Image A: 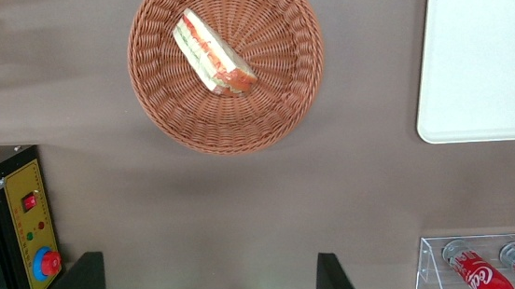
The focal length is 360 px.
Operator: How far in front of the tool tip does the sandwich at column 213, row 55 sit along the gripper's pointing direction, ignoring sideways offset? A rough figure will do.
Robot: ~0.34 metres
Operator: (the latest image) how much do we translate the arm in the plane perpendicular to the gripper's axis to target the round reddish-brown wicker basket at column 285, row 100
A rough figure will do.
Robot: Right: 0.09 metres, up: 0.05 metres
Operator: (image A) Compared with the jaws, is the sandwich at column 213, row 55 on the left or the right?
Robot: Left
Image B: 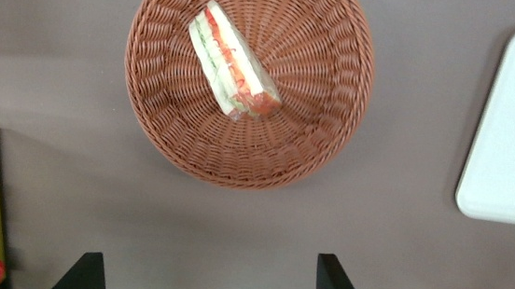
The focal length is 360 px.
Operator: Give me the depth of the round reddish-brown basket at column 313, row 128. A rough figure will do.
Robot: ~0.48 metres
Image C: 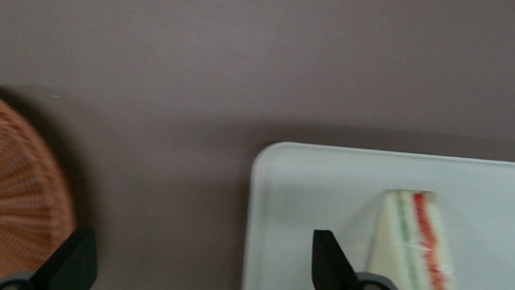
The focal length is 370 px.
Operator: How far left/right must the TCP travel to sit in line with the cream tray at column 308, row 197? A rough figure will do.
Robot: Right: 0.09 metres
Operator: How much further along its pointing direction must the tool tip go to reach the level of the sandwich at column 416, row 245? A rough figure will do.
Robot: ~0.16 metres
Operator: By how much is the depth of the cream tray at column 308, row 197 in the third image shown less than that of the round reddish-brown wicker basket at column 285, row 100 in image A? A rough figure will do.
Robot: 0.20 metres
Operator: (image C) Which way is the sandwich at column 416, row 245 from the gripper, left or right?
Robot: Right
